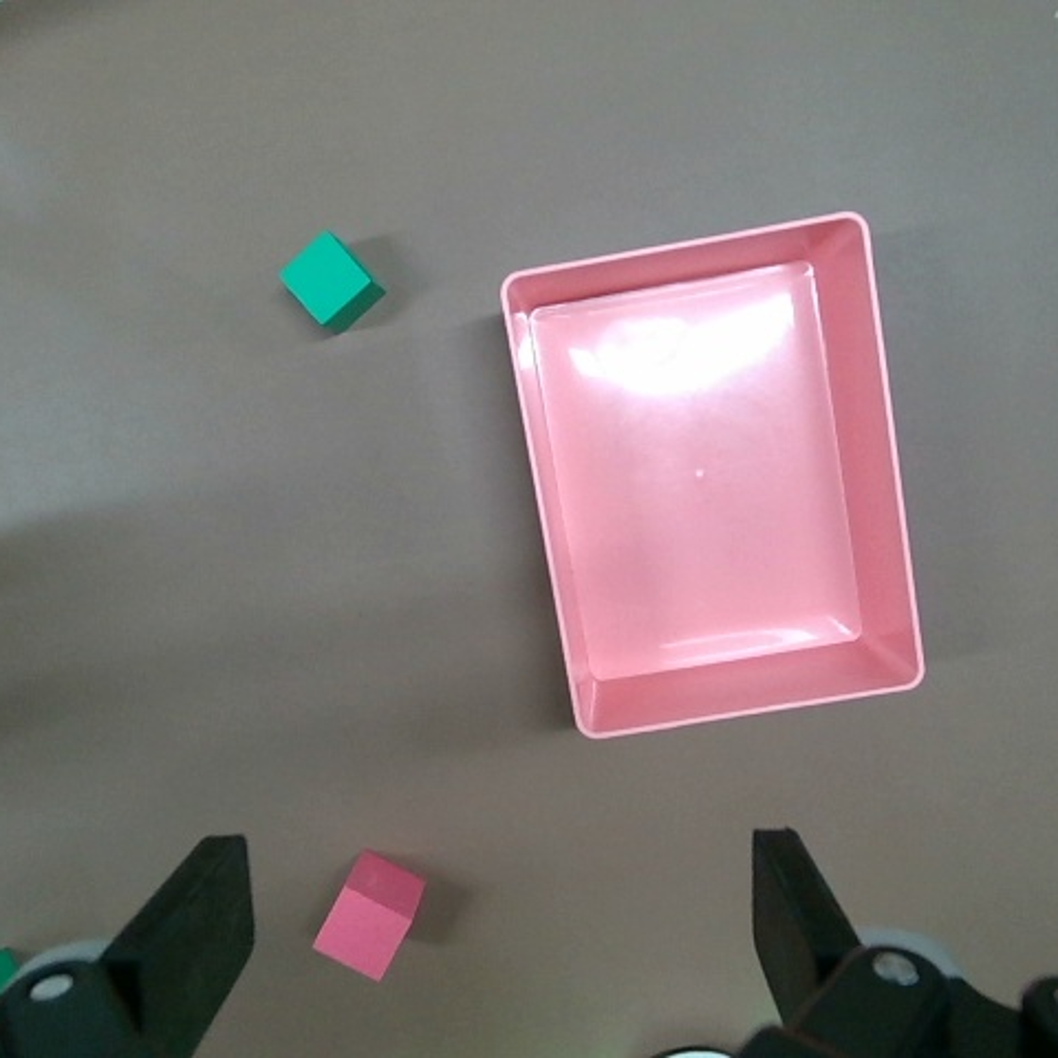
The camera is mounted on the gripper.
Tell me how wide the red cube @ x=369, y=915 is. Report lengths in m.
0.060 m
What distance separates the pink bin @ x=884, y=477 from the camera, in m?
0.585 m
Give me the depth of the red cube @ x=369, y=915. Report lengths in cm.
66.2 cm
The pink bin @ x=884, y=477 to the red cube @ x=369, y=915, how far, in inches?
20.0 in
